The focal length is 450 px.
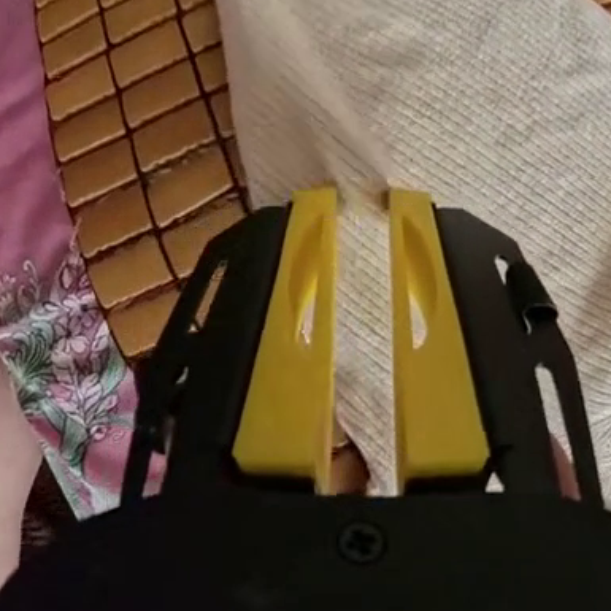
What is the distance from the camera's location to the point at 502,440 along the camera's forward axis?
0.210 feet

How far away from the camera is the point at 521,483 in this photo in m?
0.059

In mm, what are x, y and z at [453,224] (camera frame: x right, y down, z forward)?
(34, -18, 98)

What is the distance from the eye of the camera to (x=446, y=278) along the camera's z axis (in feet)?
0.286

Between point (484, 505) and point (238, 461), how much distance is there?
36 millimetres

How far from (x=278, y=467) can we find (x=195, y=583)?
22mm

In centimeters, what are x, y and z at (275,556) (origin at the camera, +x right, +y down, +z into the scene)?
(-0.4, 3.1, 5.2)

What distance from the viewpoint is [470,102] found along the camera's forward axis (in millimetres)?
157

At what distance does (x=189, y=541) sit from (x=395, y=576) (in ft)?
0.083

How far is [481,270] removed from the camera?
0.288ft

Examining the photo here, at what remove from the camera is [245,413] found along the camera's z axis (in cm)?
7.3

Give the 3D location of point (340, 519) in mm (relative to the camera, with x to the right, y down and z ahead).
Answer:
(4, 27, 54)

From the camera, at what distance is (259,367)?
0.079m

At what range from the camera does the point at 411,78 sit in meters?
0.157

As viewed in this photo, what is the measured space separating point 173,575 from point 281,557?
13mm

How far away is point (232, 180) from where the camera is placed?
179 millimetres

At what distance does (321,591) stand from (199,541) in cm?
1.6
